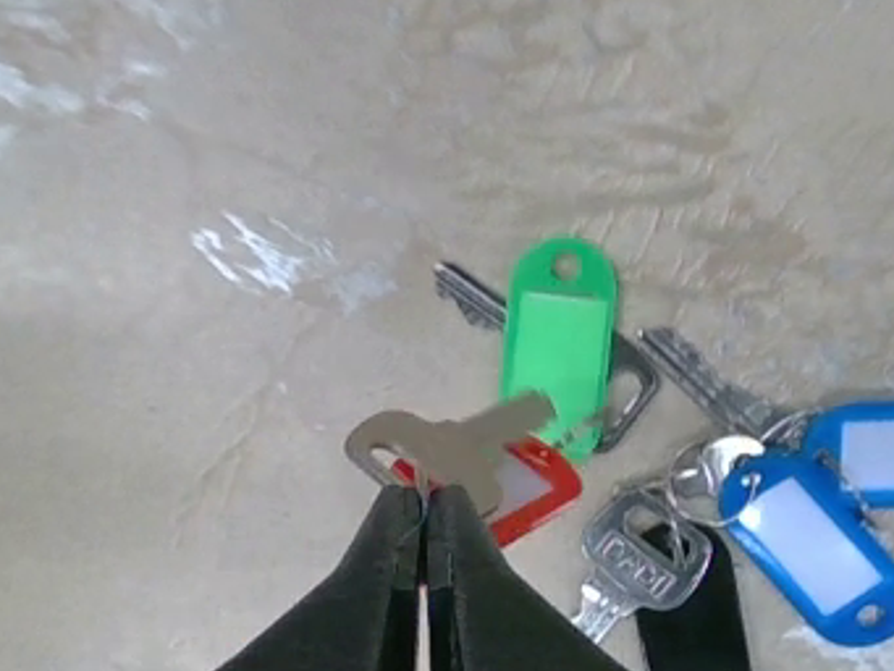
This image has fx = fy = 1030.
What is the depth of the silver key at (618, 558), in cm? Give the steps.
Real size ≈ 2.4 cm
Edge pixels: (589, 529), (668, 609)
Apparent size = √((668 − 589)² + (609 − 529)²) = 112 px
Depth = focal length × real size / apparent size = 1030 × 2.4 / 112 = 22.1 cm
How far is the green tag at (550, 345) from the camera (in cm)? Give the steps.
Real size ≈ 2.2 cm
Edge pixels: (503, 341), (610, 352)
Apparent size = √((610 − 503)² + (352 − 341)²) = 108 px
Depth = focal length × real size / apparent size = 1030 × 2.2 / 108 = 21.0 cm
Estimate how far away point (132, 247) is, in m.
0.226
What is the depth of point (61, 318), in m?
0.230
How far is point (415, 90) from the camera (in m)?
0.215
